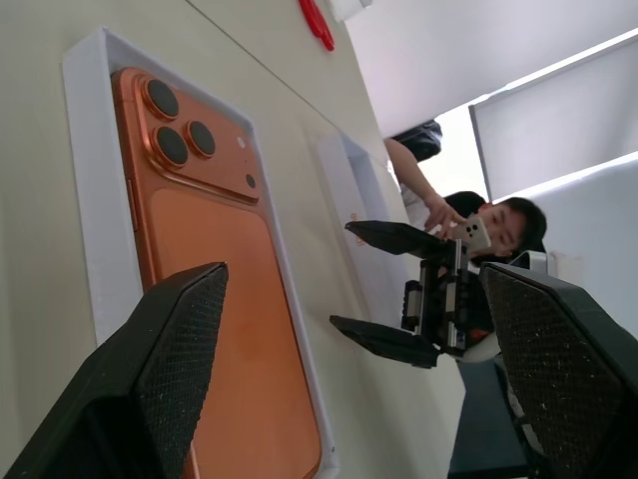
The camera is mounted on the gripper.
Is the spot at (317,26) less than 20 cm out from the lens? No
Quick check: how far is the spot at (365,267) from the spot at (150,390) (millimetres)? About 304 mm.
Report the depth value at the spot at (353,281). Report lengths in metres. Approximately 0.341 m.
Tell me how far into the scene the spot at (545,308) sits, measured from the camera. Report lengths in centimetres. 7.4 cm.
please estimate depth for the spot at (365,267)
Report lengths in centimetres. Its depth is about 35.6 cm.
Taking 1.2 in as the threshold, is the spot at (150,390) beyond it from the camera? Yes
